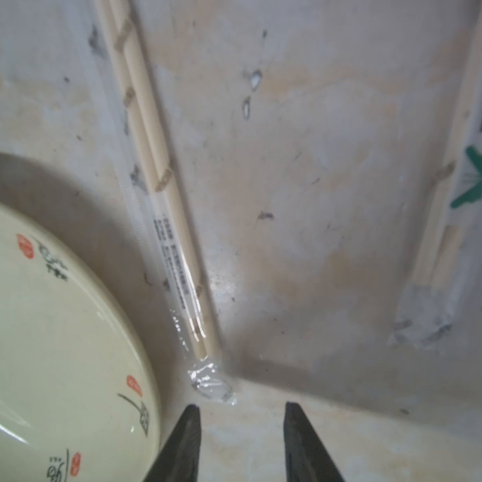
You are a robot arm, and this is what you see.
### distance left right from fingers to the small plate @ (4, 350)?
Left 11.3 cm.

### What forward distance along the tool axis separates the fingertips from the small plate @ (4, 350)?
3.1 cm.

